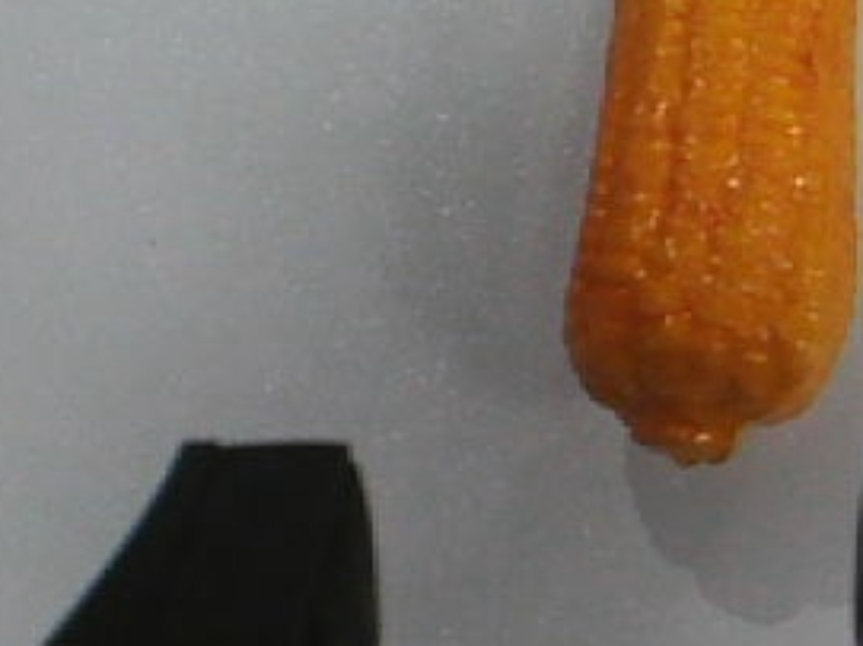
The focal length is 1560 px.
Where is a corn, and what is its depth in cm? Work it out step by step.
Position in the image: (711, 284)
Edges: (607, 63), (856, 102)
Size in the image = √((856 - 607)² + (102 - 63)²) = 252 px
Physical size ≈ 4.1 cm
Depth = focal length × physical size / size in the image = 1560 × 4.1 / 252 = 25.4 cm
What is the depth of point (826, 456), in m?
0.273
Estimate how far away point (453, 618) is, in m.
0.270
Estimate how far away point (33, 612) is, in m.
0.275
